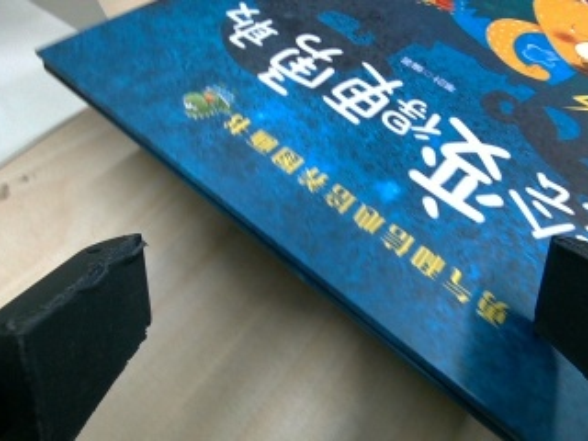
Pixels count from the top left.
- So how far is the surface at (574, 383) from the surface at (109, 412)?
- 11.8 cm
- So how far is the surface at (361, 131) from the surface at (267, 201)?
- 3.7 cm
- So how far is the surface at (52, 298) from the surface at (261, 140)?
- 6.2 cm
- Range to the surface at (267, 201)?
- 9.4 cm
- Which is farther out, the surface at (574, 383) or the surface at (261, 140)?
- The surface at (261, 140)
